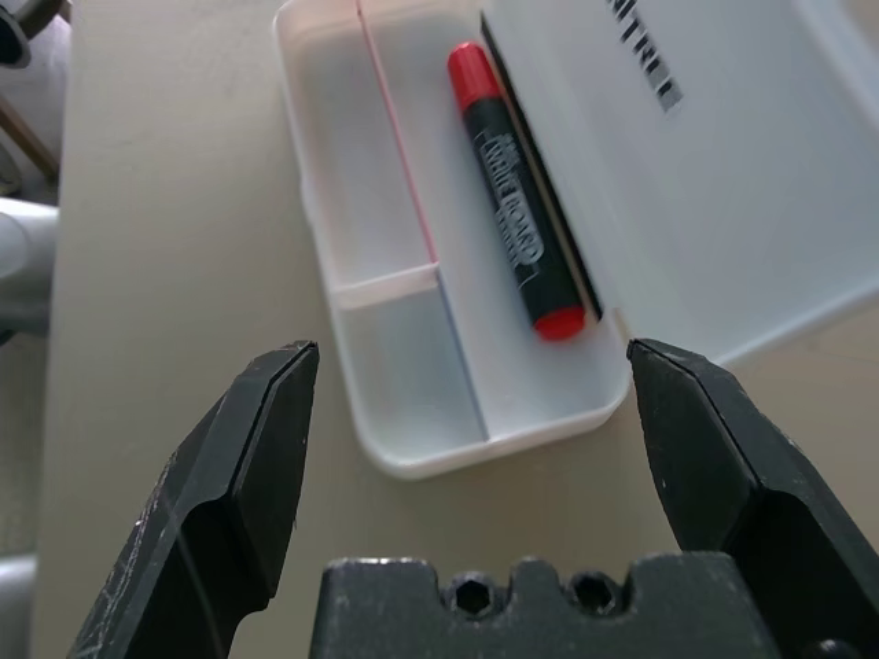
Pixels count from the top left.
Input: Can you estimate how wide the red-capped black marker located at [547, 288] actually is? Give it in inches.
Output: 0.6 in
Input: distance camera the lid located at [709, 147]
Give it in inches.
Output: 5.2 in
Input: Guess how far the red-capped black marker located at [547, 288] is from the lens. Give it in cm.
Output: 17.6 cm
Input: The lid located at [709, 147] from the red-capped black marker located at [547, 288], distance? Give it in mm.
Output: 62 mm
